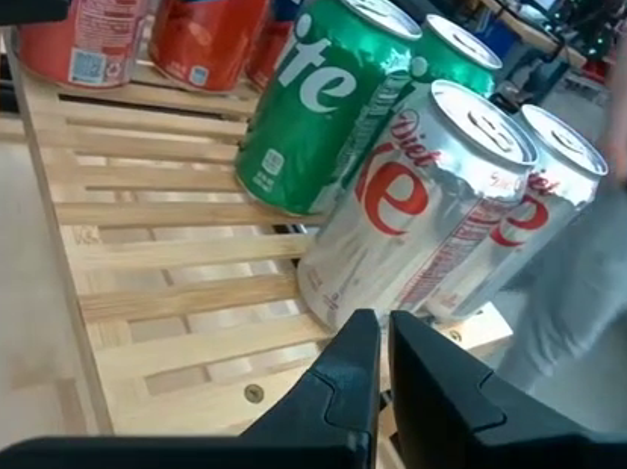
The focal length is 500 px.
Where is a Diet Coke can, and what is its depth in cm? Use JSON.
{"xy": [452, 156], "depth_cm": 18.5}
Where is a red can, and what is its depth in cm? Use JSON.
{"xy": [79, 50], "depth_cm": 27.1}
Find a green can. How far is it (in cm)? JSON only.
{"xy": [344, 53], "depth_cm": 22.8}
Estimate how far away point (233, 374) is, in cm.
20.9
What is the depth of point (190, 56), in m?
0.32
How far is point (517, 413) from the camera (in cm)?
6.3
